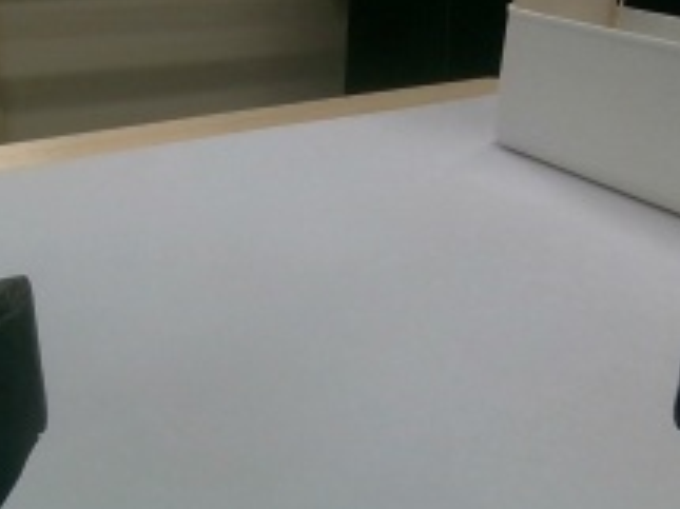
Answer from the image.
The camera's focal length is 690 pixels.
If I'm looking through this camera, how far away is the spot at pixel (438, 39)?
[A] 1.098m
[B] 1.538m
B
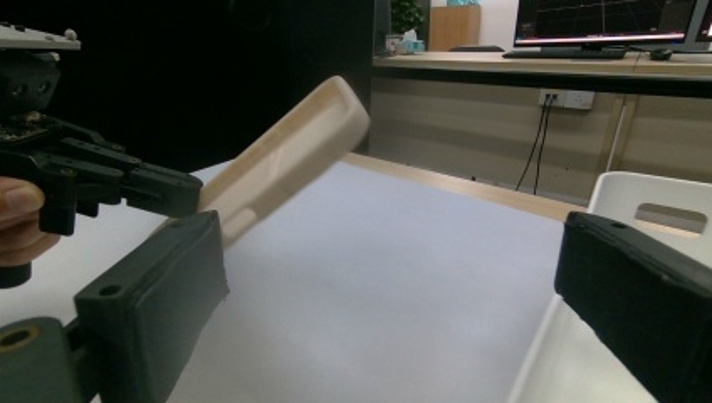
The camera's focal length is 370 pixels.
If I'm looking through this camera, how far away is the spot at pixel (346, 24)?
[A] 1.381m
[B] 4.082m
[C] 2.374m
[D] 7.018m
A
